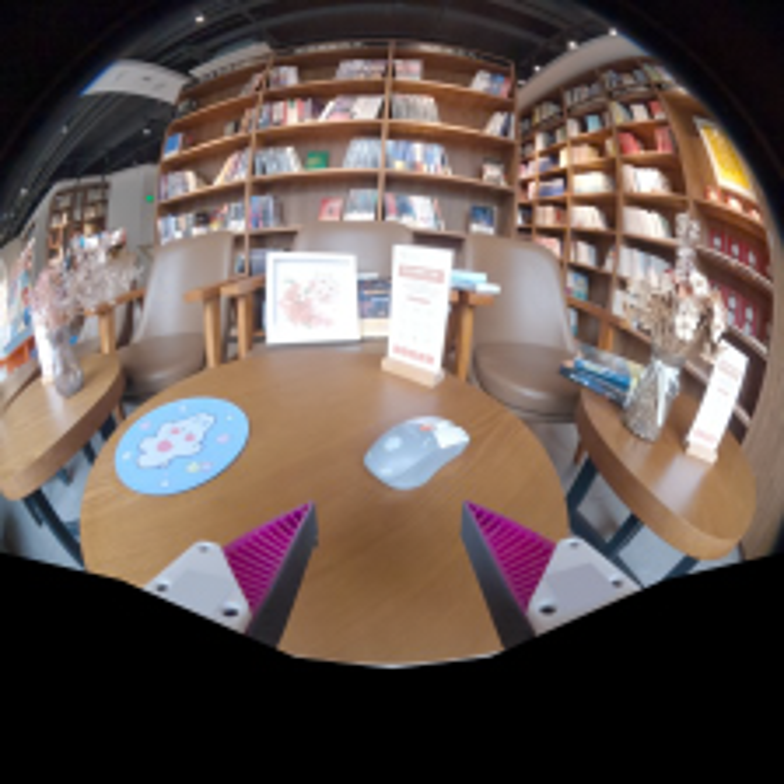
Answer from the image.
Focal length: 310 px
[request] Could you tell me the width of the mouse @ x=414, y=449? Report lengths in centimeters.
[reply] 6
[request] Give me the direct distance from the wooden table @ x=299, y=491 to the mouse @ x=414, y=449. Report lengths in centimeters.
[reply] 12
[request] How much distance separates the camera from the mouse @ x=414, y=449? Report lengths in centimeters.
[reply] 30
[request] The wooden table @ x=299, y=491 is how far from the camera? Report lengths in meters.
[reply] 0.28
